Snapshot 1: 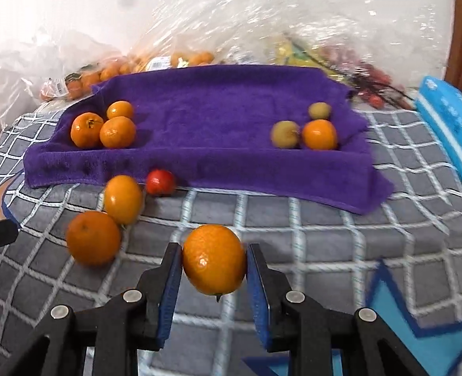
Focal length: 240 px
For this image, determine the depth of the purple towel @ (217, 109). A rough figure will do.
30 cm

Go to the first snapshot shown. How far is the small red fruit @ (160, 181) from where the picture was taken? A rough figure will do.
19 cm

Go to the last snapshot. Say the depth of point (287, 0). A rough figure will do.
29 cm

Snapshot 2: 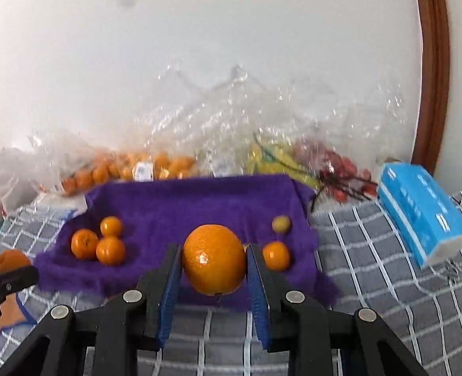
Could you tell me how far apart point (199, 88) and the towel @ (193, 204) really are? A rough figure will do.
22 cm

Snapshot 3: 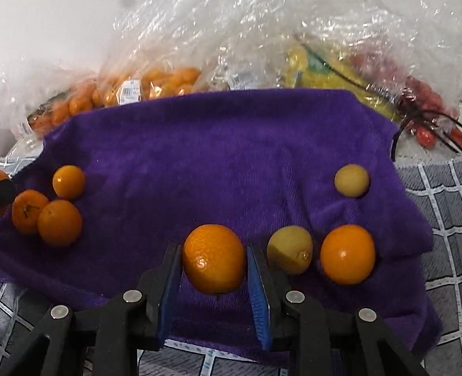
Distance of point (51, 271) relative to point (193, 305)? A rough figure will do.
12 cm

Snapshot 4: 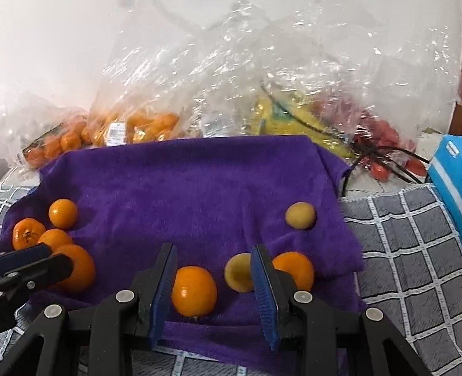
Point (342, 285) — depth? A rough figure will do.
14 cm

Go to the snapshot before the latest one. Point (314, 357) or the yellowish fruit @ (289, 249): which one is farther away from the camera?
The yellowish fruit @ (289, 249)

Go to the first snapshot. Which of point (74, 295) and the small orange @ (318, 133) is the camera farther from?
The small orange @ (318, 133)

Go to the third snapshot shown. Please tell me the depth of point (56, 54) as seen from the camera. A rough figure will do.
34 cm

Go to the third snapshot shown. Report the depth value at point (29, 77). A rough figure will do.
23 cm

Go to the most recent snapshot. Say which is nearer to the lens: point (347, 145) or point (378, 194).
Point (378, 194)

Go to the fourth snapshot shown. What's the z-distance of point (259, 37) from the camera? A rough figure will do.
25 cm

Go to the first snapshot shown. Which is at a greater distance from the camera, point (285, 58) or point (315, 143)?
Point (285, 58)

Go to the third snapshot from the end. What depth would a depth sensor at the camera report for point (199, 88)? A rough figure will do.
43 cm

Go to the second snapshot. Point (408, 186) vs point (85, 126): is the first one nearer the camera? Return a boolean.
True

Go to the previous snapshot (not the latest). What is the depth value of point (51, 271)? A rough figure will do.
15 cm

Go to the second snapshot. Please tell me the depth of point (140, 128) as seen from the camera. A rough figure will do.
45 cm

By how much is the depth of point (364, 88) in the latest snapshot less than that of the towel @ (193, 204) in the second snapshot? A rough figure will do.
16 cm

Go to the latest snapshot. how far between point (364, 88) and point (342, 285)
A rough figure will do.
21 cm

